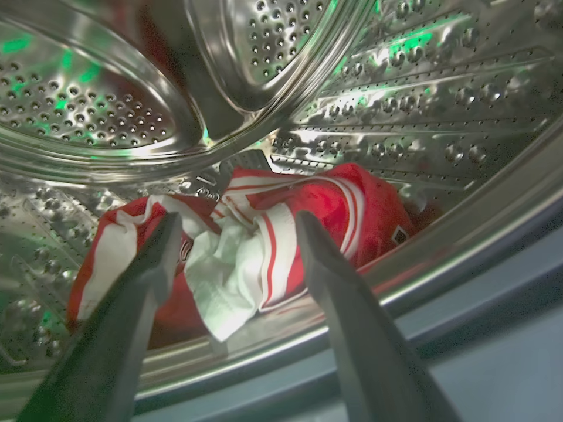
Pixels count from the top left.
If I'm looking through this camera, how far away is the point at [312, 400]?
~15.5 cm
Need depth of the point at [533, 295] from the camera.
~12.9 cm
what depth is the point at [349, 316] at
~7.4 cm
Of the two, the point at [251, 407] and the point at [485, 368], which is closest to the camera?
The point at [485, 368]
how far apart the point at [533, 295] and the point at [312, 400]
~11.1 cm
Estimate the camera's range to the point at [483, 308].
~14.1 cm
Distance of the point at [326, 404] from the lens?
~15.3 cm
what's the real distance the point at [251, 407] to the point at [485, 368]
~11.1 cm
